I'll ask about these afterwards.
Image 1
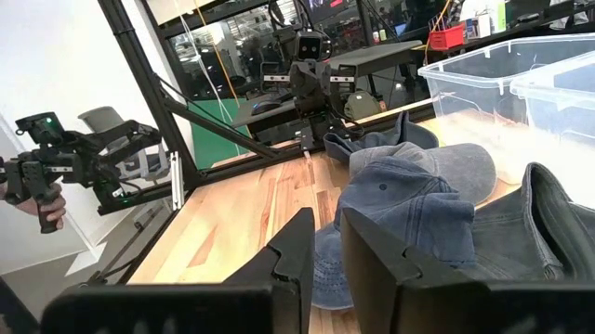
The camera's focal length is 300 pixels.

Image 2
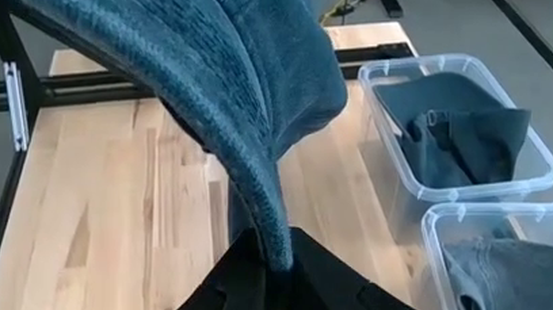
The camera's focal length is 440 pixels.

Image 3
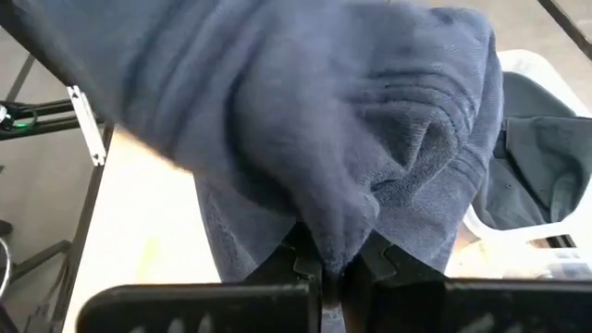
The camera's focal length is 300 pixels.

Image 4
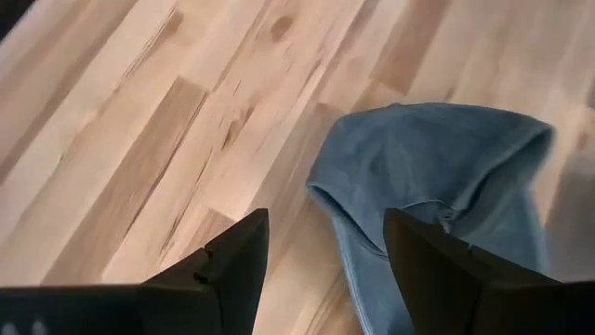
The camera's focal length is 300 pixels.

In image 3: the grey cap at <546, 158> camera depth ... 0.37 m
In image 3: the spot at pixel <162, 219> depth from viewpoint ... 0.52 m
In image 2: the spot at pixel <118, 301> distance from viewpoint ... 0.57 m
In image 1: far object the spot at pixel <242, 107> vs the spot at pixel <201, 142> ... The spot at pixel <201, 142>
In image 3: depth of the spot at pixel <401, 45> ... 0.10 m
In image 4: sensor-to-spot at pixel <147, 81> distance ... 0.31 m
